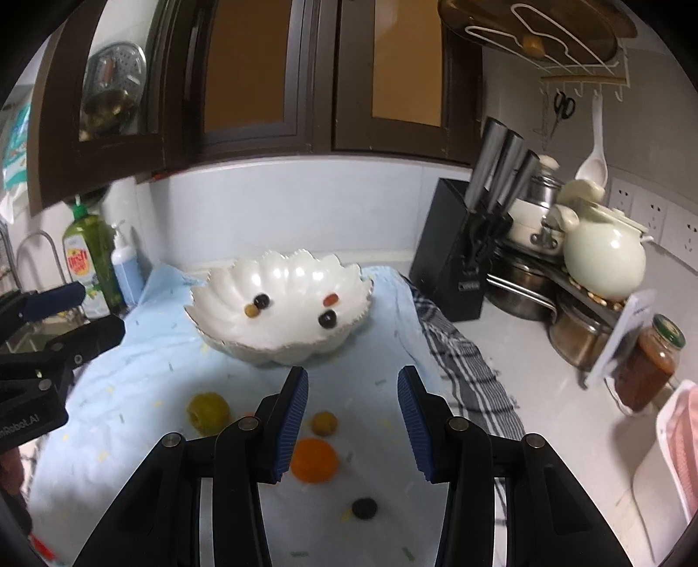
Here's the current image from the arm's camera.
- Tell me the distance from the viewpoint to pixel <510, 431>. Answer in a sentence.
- In this image, the depth of pixel <510, 431> is roughly 0.245 metres.
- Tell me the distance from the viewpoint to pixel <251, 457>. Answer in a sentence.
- In this image, the depth of pixel <251, 457> is roughly 0.061 metres.
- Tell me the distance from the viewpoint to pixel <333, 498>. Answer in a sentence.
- In this image, the depth of pixel <333, 498> is roughly 0.191 metres.
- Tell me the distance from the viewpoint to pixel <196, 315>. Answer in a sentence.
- In this image, the depth of pixel <196, 315> is roughly 0.330 metres.
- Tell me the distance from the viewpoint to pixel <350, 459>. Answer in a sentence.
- In this image, the depth of pixel <350, 459> is roughly 0.225 metres.
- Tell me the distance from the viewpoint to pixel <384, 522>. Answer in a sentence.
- In this image, the depth of pixel <384, 522> is roughly 0.170 metres.
